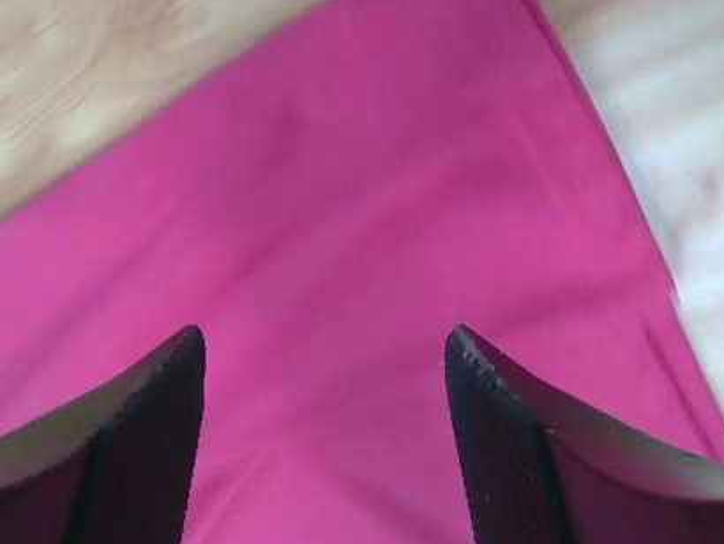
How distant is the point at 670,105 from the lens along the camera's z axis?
0.21m

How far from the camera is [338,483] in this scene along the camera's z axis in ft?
0.92

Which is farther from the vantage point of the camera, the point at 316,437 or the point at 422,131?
the point at 316,437

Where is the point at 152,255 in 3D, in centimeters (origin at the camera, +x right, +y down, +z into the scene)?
(-8.1, -0.6, 26.1)

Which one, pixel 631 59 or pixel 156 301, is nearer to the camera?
pixel 631 59

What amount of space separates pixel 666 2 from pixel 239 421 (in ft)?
0.69

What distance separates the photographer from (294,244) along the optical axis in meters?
0.25

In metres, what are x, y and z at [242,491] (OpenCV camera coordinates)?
(-0.051, 0.094, 0.292)

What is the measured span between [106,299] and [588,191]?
186mm

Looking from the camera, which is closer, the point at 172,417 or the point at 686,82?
the point at 172,417

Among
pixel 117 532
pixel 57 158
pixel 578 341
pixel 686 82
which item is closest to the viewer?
pixel 117 532

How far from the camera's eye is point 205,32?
0.23m

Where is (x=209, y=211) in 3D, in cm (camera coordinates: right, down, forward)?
(-5.6, -2.2, 24.9)

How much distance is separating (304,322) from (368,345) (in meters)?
0.03

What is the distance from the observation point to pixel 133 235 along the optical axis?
26.1cm

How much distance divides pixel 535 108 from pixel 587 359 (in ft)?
0.29

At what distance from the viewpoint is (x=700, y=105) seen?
204mm

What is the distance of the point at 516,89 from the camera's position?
0.692 ft

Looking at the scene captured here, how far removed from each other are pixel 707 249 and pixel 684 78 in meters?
0.05

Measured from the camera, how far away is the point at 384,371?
0.26 m

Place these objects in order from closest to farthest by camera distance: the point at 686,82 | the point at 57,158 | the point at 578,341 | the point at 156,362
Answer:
the point at 156,362, the point at 686,82, the point at 578,341, the point at 57,158

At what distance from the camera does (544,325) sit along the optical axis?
23.7 cm

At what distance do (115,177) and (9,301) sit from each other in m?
0.08
